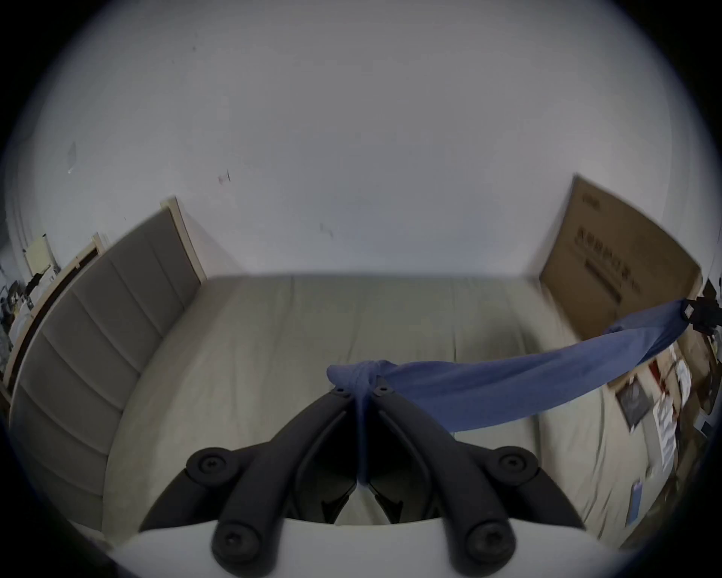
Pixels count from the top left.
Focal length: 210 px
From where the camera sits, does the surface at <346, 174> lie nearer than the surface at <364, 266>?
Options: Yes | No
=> Yes
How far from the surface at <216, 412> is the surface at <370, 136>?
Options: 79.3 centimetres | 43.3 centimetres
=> 79.3 centimetres
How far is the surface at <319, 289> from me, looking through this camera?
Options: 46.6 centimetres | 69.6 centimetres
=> 69.6 centimetres
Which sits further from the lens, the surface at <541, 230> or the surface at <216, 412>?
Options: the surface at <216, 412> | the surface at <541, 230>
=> the surface at <541, 230>
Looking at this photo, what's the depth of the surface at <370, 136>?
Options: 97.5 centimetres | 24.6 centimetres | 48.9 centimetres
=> 48.9 centimetres
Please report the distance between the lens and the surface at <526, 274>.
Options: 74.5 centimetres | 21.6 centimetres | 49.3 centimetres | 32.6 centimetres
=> 74.5 centimetres
